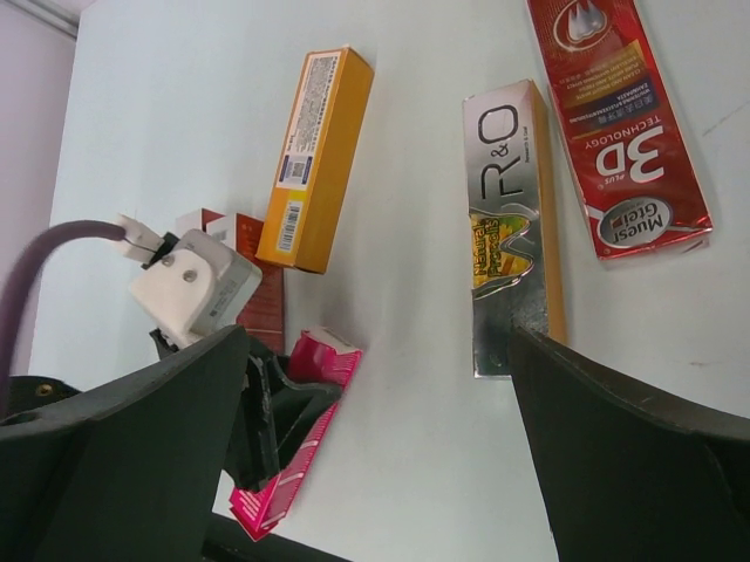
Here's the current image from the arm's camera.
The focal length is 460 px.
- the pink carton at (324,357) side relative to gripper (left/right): left
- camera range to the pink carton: 33.3 cm
